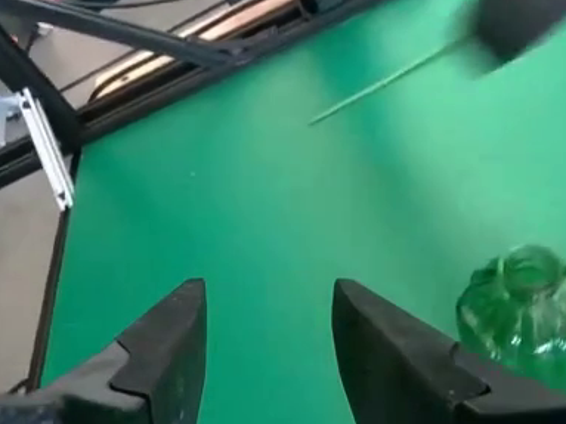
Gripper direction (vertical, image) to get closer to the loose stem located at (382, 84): up.
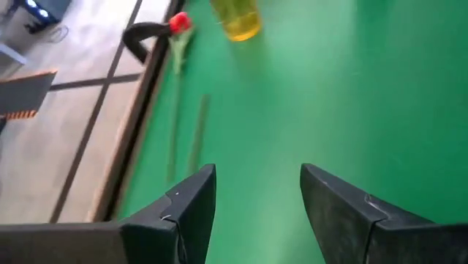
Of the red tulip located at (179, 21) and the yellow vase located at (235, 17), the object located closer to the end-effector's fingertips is the yellow vase.
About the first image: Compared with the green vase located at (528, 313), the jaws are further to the left in the image.
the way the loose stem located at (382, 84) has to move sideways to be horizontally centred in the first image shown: left.
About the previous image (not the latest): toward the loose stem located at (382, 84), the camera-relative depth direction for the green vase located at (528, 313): farther
